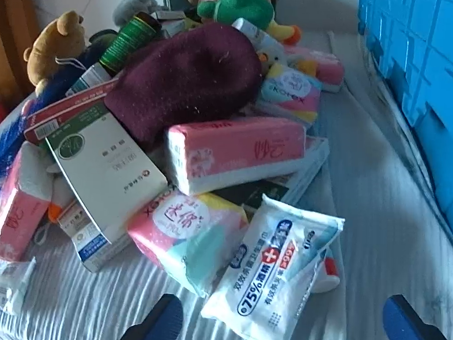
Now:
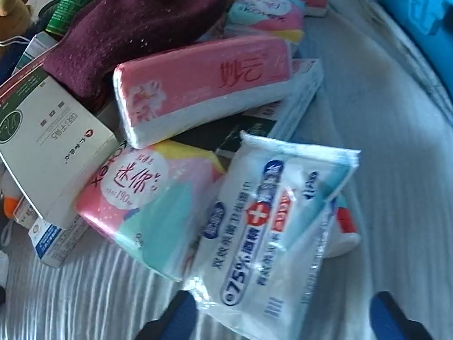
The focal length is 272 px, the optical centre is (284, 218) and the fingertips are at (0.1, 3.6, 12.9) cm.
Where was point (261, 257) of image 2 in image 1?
[270, 285]
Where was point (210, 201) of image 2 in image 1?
[236, 242]
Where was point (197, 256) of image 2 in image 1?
[223, 280]
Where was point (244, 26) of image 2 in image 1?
[272, 103]
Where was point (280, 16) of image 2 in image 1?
[301, 97]
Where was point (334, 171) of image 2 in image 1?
[326, 232]
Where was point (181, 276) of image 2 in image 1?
[208, 293]
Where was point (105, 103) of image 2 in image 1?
[154, 146]
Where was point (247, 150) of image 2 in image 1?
[266, 209]
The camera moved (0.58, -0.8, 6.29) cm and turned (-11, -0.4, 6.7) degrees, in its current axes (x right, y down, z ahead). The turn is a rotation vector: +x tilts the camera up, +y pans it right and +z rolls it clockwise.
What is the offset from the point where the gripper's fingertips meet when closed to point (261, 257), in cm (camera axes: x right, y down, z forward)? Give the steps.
Match in image 1: (270, 285)
Lens distortion: small
Corrected for the turn = (270, 285) rotated by (11, 0.4, -6.7) degrees = (277, 233)
Disparity in y = 233 - 257 = -24 px
Pixels from centre = 233 - 218 = 15 px
Depth = (focal length * move down - pixels from centre * move ahead) / disparity = (272 * (-0.8) - 15 * 6.29) / (-24) = (-217.6 - 94.35) / (-24) = -311.95 / (-24) = 13.0 cm
Right of the camera = (x - centre x) * depth / focal length = (261 - 284) * 13.0 / 272 = -1.1 cm
Down from the camera = (y - centre y) * depth / focal length = (257 - 218) * 13.0 / 272 = 1.9 cm
From the fingertips = (right, down, depth) - fingertips = (-1.1, 1.9, 13.0) - (0.1, 3.6, 12.9) = (-1.2, -1.7, 0.1) cm
Is that point where the fingertips would close? maybe
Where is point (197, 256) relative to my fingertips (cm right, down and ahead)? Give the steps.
Match in image 1: (223, 280)
Lens distortion: small
Corrected for the turn = (223, 280) rotated by (11, 0.4, -6.7) degrees = (231, 233)
Disparity in x = 231 - 197 = 34 px
Pixels from centre = 231 - 284 = -53 px
Depth = (focal length * move right - pixels from centre * move ahead) / disparity = (272 * 0.58 - (-53) * 6.29) / 34 = (157.76 - (-333.37)) / 34 = 491.13 / 34 = 14.4 cm
Right of the camera ~ -4.8 cm
Down from the camera ~ 2.1 cm
From the fingertips = (right, down, depth) - fingertips = (-4.8, 2.1, 14.4) - (0.1, 3.6, 12.9) = (-4.9, -1.5, 1.5) cm
Is that point where the fingertips would close? no
